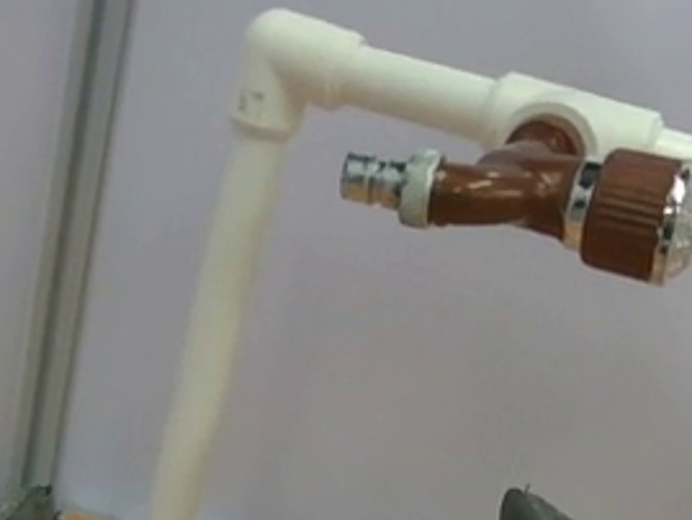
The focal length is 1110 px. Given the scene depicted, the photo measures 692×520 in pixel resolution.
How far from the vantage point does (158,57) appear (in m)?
0.740

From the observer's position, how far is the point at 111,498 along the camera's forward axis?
2.694 feet

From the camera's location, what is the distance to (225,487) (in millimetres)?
811

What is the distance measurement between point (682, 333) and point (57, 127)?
0.426 m

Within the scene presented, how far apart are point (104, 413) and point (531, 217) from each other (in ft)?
1.746

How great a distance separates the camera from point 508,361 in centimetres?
75.4

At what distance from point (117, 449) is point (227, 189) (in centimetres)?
38.4

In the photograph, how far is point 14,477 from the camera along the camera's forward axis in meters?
0.788

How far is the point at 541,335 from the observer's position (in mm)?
746

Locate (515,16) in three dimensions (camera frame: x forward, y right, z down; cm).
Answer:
(69.9, 10.1, -14.5)

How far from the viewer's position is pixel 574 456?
762 millimetres

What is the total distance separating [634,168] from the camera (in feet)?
1.110

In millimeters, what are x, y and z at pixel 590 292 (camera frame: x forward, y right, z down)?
(734, 157, 23)

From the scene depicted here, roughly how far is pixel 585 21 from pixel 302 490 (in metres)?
0.372

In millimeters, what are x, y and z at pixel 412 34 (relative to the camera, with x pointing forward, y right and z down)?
(711, 40, -137)

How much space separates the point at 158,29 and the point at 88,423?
0.288 meters

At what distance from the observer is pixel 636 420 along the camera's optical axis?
0.749m
